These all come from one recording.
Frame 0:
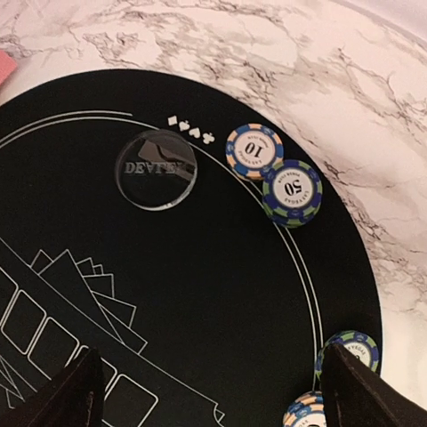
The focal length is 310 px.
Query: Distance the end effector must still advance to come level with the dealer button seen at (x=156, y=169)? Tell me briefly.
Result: Looks like 14.7 centimeters.
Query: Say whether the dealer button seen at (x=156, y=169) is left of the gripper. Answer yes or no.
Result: Yes
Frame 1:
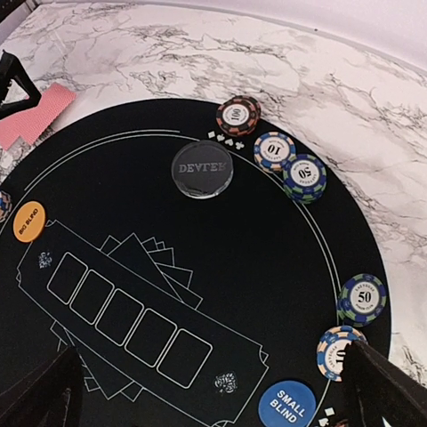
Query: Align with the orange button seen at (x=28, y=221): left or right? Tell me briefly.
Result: Going by the photo, left.
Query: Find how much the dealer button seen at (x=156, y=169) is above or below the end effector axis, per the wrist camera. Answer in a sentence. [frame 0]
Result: That's 2.0 centimeters up, gripper frame.
